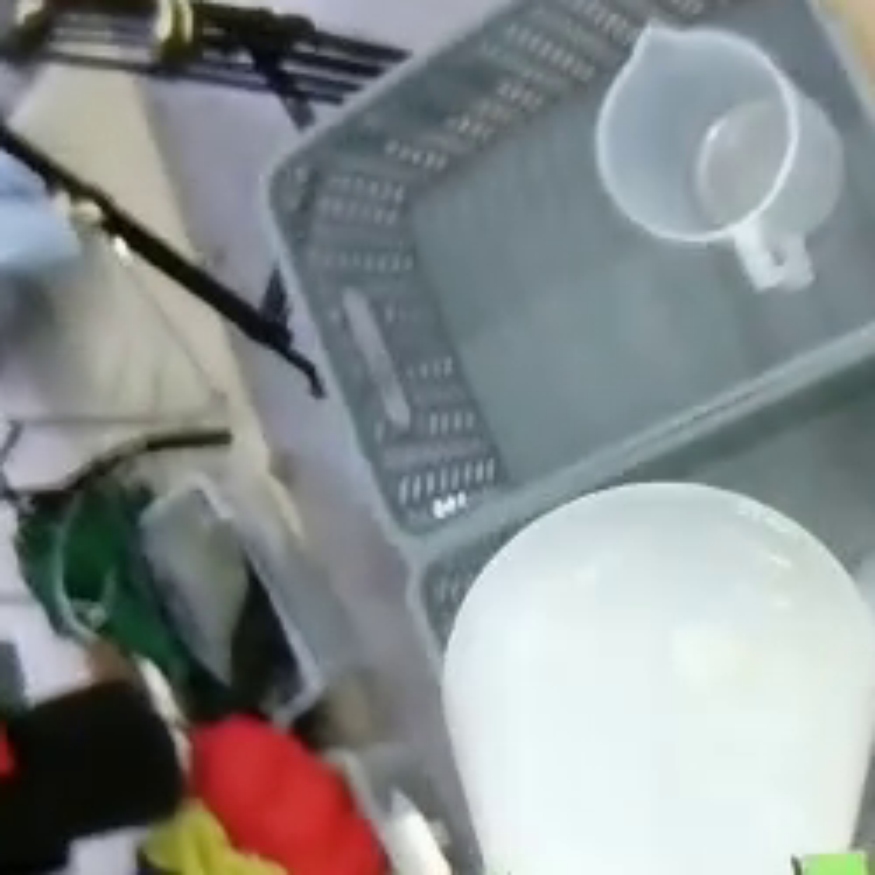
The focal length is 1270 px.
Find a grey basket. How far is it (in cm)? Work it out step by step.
Position in the image: (505, 330)
Edge pixels: (314, 323), (863, 84)
Span in pixels = √((863 − 314)² + (323 − 84)²) = 599 px
True span ≈ 31.6 cm
Depth = focal length × true span ÷ span in pixels = 1270 × 31.6 ÷ 599 = 67.0 cm
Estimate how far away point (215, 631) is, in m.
1.828
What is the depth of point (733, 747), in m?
0.173
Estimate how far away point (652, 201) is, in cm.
60.0
